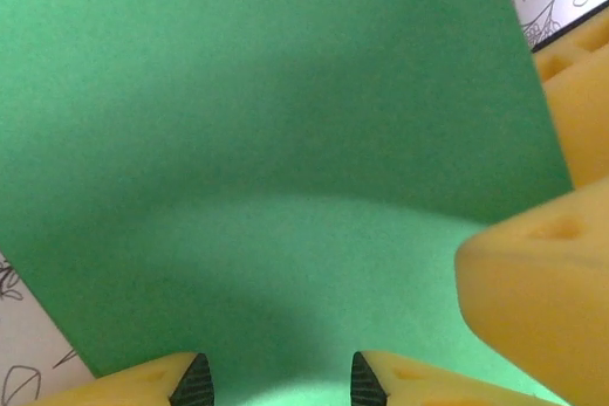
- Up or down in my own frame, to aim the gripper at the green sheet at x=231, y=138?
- up
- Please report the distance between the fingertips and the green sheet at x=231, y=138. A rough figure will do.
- 5 cm
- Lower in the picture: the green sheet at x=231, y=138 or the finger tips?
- the finger tips
